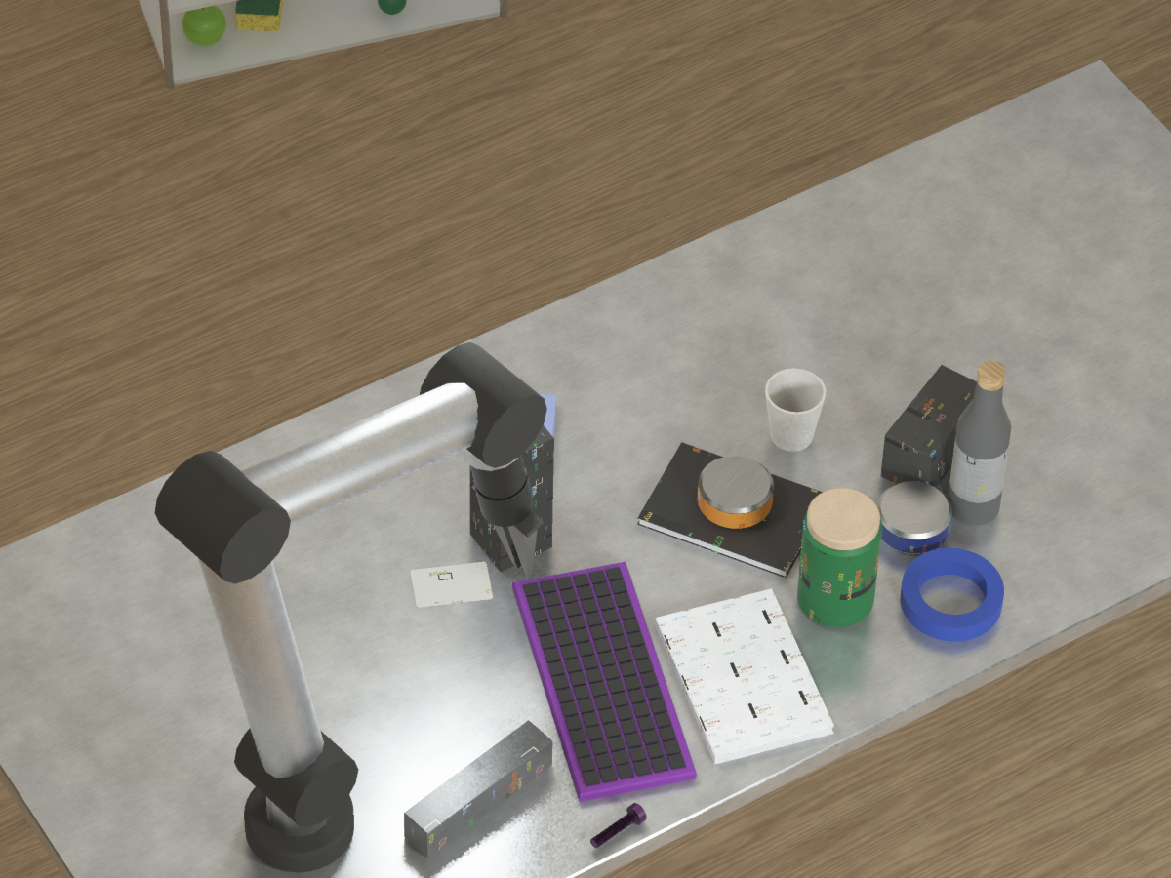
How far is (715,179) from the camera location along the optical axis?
20.260 feet

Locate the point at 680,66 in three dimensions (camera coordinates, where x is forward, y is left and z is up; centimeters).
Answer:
(632.2, -13.8, 54.0)

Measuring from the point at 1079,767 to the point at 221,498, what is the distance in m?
1.740

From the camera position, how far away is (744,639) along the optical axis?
4.798m

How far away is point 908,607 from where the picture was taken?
482.4cm

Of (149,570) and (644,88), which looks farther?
(644,88)

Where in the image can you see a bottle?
(981, 450)

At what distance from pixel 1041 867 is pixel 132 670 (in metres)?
1.275

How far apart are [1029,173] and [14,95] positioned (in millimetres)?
1680

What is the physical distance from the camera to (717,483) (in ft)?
16.074

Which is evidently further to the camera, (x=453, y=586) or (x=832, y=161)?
(x=832, y=161)

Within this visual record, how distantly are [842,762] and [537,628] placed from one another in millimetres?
835

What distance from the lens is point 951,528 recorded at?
16.155ft

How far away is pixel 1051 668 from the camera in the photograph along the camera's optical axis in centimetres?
561.8

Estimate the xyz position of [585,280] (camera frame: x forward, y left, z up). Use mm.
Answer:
(6045, -1, 220)

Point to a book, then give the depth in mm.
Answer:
[744, 676], 4765 mm

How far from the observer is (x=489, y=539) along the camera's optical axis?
4.858m

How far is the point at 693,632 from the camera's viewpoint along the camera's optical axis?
15.758 feet
